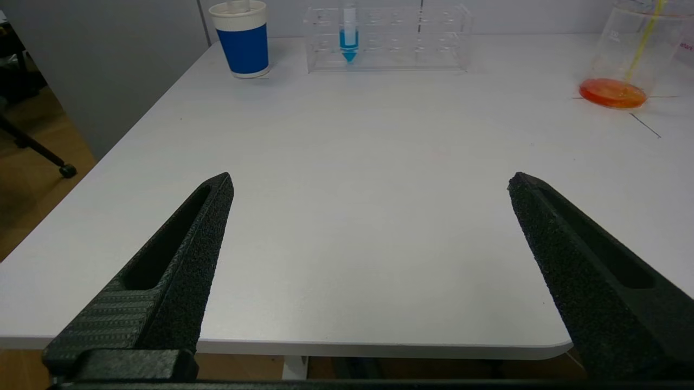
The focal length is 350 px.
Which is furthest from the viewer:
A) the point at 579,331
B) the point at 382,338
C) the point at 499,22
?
the point at 499,22

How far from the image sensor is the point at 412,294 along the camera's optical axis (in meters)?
0.239

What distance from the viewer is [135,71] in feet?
2.538

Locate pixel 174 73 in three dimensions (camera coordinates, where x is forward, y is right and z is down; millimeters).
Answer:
(772, -376, -263)

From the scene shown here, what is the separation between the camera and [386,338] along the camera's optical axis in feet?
0.709

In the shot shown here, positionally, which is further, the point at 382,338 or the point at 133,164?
the point at 133,164

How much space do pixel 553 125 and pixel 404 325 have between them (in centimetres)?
31.7

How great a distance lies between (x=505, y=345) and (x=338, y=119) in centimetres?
30.1

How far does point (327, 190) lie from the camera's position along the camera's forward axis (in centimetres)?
32.6

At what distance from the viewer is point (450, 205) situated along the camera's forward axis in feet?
1.003

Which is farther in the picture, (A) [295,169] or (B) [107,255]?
(A) [295,169]

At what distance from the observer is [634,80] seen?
0.409 m

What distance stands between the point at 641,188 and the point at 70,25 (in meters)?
0.984

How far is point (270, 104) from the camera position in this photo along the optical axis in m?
0.467

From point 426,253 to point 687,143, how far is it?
1.091 ft

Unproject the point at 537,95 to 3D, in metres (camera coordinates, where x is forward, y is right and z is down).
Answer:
(0.462, 0.258, -0.130)

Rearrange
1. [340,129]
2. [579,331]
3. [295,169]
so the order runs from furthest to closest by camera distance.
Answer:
[340,129], [295,169], [579,331]

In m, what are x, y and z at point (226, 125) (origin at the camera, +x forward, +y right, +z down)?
(0.424, -0.142, -0.081)

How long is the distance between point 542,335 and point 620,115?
0.342 metres

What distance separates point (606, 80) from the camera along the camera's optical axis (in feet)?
1.393

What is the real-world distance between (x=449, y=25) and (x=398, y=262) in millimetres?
552

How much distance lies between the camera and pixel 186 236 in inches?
3.54

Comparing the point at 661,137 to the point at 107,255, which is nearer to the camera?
the point at 107,255
